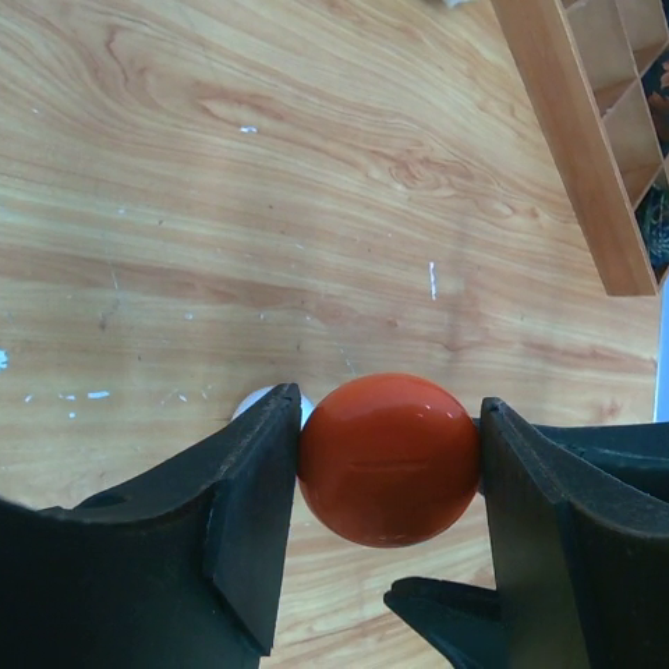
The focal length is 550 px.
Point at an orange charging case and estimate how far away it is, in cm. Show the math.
Pixel: (386, 457)
Edges: (298, 460), (477, 460)
Apparent span = 477 − 298 = 179 px
Real span ≈ 4.6 cm
Distance = focal length × real span / apparent span = 550 × 4.6 / 179 = 14.1 cm
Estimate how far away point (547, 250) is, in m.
0.471
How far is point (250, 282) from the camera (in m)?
0.288
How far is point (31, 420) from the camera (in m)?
0.225
